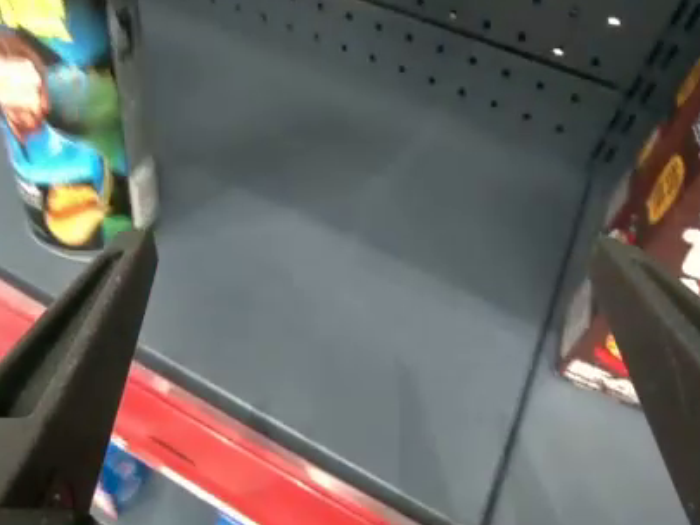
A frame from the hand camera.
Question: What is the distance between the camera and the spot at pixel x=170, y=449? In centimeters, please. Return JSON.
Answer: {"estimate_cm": 24.7}

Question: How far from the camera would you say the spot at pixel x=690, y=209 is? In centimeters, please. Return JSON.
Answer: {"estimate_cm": 19.8}

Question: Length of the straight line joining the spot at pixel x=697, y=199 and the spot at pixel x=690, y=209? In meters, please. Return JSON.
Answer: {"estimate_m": 0.005}

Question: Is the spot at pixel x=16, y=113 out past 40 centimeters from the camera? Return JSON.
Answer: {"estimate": false}

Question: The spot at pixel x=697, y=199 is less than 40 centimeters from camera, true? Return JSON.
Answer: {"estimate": true}

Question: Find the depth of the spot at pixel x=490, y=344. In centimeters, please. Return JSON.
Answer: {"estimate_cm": 28.2}

